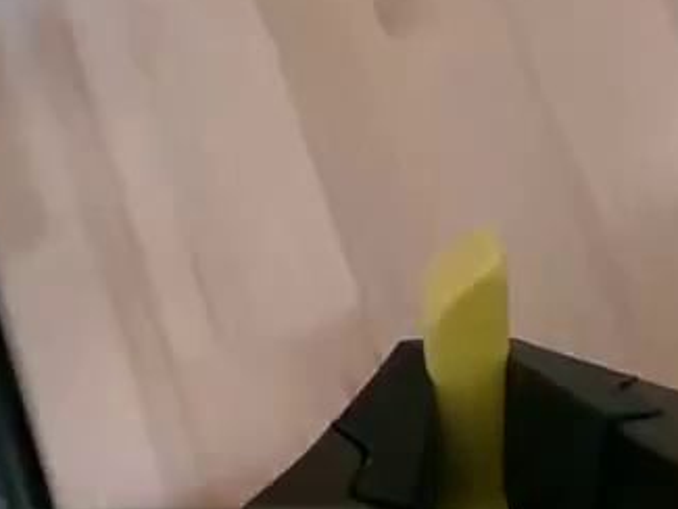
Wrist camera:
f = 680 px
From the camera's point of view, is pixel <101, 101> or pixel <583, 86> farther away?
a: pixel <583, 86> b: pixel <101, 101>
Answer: b
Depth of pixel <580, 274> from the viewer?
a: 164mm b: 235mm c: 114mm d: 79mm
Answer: b
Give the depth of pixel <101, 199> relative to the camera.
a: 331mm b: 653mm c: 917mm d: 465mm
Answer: a
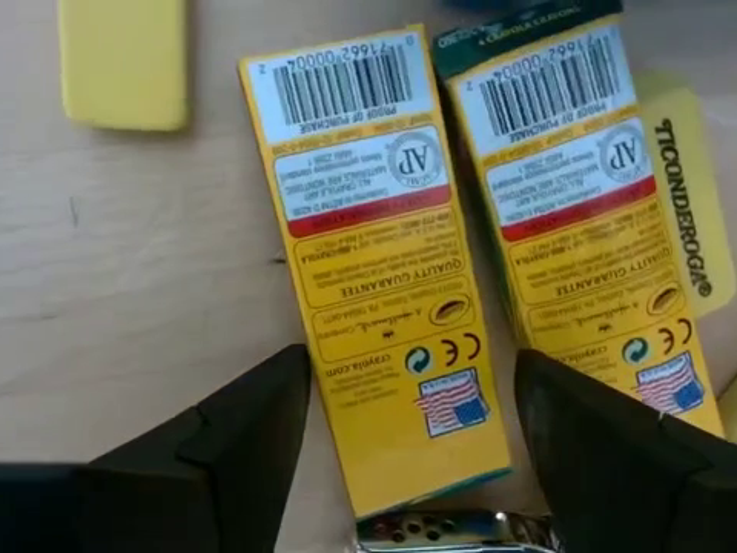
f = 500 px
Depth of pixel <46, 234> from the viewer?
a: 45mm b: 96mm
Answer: b
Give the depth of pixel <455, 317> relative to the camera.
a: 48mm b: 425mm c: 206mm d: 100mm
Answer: d
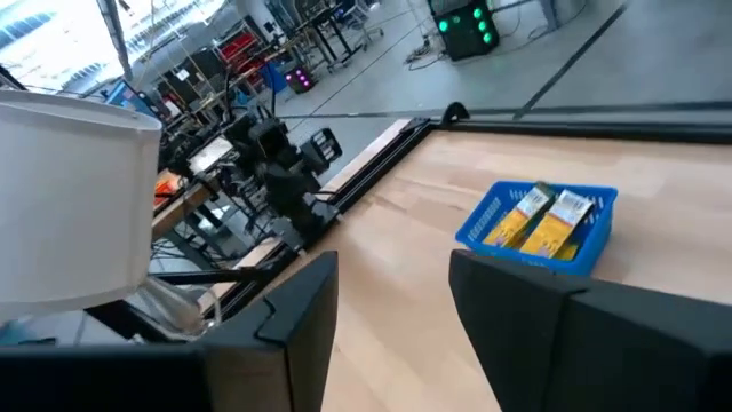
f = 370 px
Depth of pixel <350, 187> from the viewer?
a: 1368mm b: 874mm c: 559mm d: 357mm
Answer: b
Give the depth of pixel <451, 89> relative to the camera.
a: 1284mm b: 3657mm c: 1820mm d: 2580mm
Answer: b
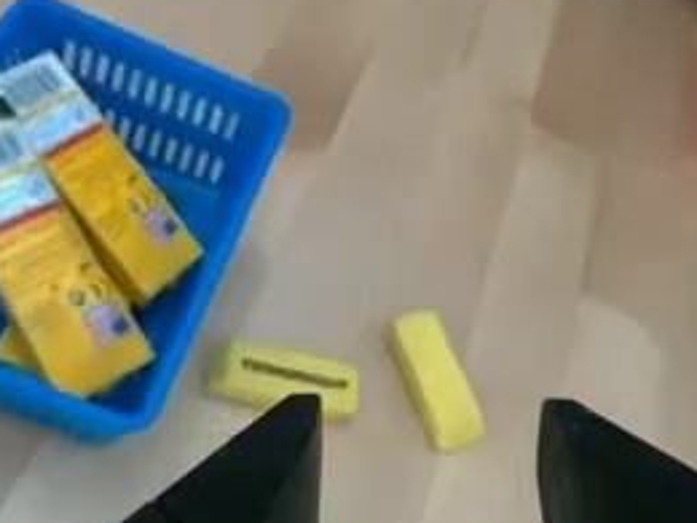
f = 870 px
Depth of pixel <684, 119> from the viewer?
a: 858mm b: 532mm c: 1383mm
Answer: b
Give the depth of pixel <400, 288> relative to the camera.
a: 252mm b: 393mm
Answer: b
